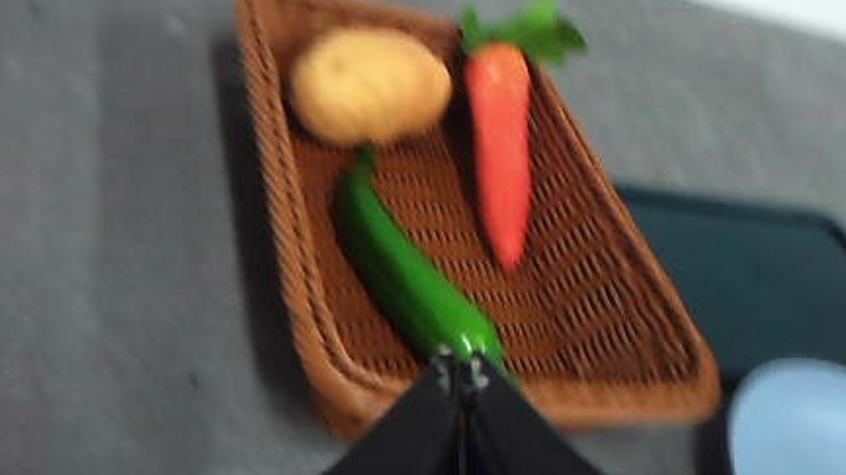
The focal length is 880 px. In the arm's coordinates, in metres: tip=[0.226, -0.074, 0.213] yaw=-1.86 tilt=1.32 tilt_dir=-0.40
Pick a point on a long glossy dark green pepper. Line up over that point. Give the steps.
Long glossy dark green pepper: at (401, 266)
Spot straight below the gripper: below the picture
Error right in the picture ≈ 0.035 m
Error up in the picture ≈ 0.211 m
Picture right, in the arm's axes = (cos(yaw), sin(yaw)) = (cos(-1.86), sin(-1.86)) = (-0.285, -0.958)
Picture up, in the arm's axes = (-sin(yaw), cos(yaw)) = (0.958, -0.285)
Move = error right * picture right + error up * picture up = 0.035 * (-0.285, -0.958) + 0.211 * (0.958, -0.285) = (0.192, -0.094) m
Target = tip + move = (0.226, -0.074) + (0.192, -0.094) = (0.418, -0.168) m
Length of the move = sqrt(0.192^2 + (-0.094)^2) = 0.214 m
Lined up before moving (within 0.02 m)? 0.214 >= 0.02, so no
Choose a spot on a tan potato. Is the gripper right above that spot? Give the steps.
Tan potato: at (370, 83)
Spot straight below the gripper: below the picture
Error right in the picture ≈ 0.003 m
Error up in the picture ≈ 0.315 m
Picture right, in the arm's axes = (cos(yaw), sin(yaw)) = (cos(-1.86), sin(-1.86)) = (-0.285, -0.958)
Picture up, in the arm's axes = (-sin(yaw), cos(yaw)) = (0.958, -0.285)
Move = error right * picture right + error up * picture up = 0.003 * (-0.285, -0.958) + 0.315 * (0.958, -0.285) = (0.301, -0.093) m
Target = tip + move = (0.226, -0.074) + (0.301, -0.093) = (0.527, -0.167) m
Length of the move = sqrt(0.301^2 + (-0.093)^2) = 0.315 m
Lined up (within 0.02 m)? 0.315 >= 0.02, so no
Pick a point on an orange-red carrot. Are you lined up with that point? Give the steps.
Orange-red carrot: at (497, 147)
Spot straight below the gripper: below the picture
Error right in the picture ≈ 0.081 m
Error up in the picture ≈ 0.319 m
Picture right, in the arm's axes = (cos(yaw), sin(yaw)) = (cos(-1.86), sin(-1.86)) = (-0.285, -0.958)
Picture up, in the arm's axes = (-sin(yaw), cos(yaw)) = (0.958, -0.285)
Move = error right * picture right + error up * picture up = 0.081 * (-0.285, -0.958) + 0.319 * (0.958, -0.285) = (0.283, -0.169) m
Target = tip + move = (0.226, -0.074) + (0.283, -0.169) = (0.509, -0.243) m
Length of the move = sqrt(0.283^2 + (-0.169)^2) = 0.330 m
Lined up (within 0.02 m)? 0.330 >= 0.02, so no
